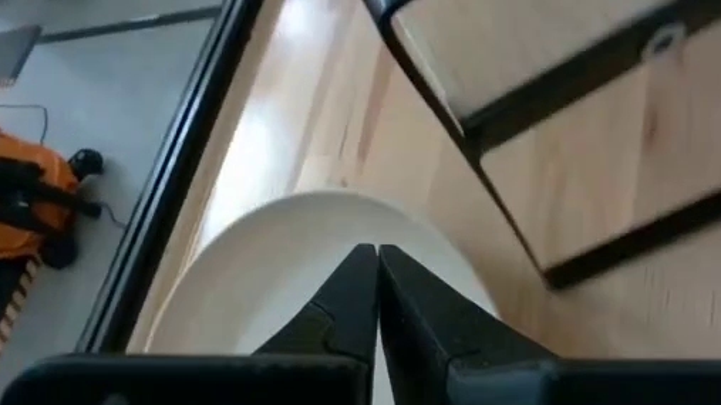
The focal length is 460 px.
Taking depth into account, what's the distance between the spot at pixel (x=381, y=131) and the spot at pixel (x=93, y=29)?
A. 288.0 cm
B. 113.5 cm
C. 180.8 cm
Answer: A
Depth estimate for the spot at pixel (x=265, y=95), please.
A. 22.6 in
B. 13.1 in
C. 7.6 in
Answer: B
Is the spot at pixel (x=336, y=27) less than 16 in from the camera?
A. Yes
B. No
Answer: A
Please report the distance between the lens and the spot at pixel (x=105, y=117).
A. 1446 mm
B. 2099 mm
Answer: B
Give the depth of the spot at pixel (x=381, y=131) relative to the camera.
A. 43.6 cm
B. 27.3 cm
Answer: B
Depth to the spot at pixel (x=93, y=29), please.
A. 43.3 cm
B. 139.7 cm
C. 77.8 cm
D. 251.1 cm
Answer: D
